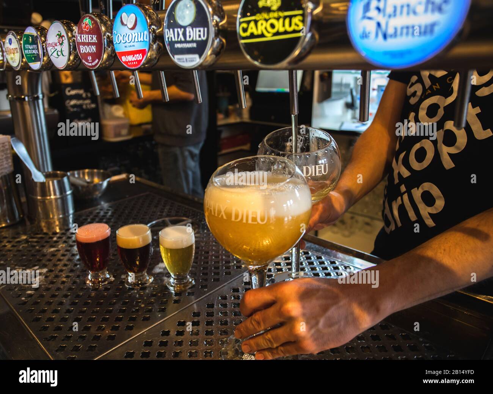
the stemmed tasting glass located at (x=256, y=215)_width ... 3.6 inches
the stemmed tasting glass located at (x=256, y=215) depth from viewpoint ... 17.1 inches
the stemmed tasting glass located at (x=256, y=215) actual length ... 7.1 inches
